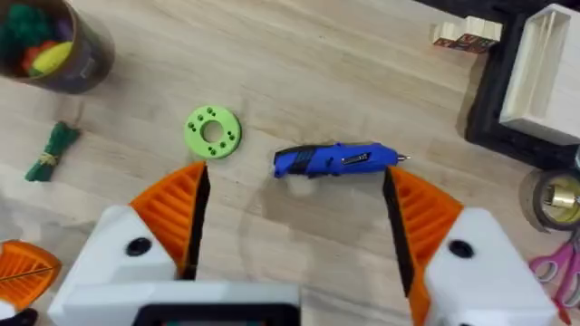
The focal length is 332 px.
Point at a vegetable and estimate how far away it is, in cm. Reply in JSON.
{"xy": [53, 150], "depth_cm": 51.5}
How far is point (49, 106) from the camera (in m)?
0.542
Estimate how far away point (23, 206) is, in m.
0.530
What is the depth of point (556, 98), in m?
0.478
